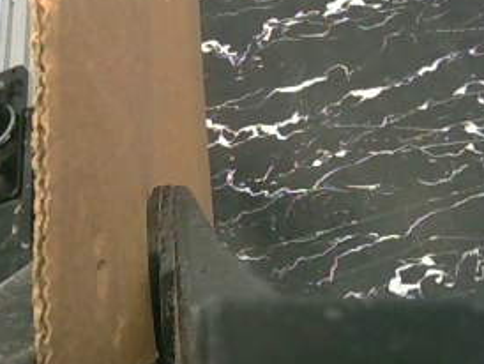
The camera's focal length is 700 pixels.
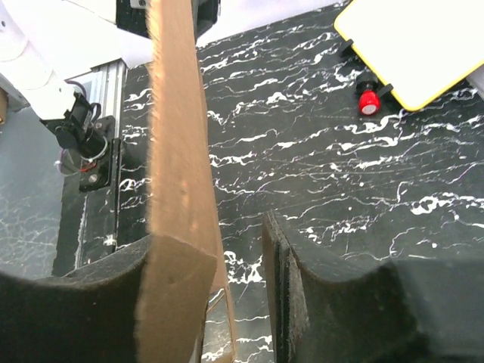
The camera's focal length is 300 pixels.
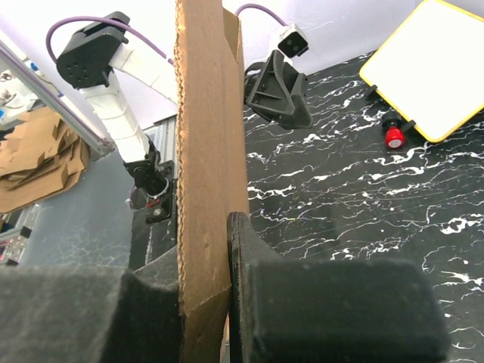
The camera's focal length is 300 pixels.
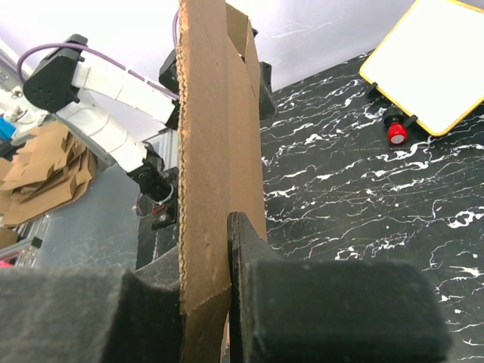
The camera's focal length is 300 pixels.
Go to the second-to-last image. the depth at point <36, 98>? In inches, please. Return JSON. {"estimate_in": 51.8}
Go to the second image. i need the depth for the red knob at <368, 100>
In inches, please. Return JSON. {"estimate_in": 21.0}
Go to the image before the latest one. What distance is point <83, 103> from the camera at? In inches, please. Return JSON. {"estimate_in": 35.7}
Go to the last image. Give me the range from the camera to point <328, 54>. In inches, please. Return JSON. {"estimate_in": 34.3}
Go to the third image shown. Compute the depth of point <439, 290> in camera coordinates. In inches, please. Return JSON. {"estimate_in": 17.5}
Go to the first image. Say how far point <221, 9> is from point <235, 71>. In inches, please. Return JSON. {"estimate_in": 3.9}
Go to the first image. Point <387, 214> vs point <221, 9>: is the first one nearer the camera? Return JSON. {"estimate": true}
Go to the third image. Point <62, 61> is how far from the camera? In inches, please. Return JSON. {"estimate_in": 18.5}
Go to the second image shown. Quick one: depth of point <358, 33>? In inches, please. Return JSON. {"estimate_in": 23.9}
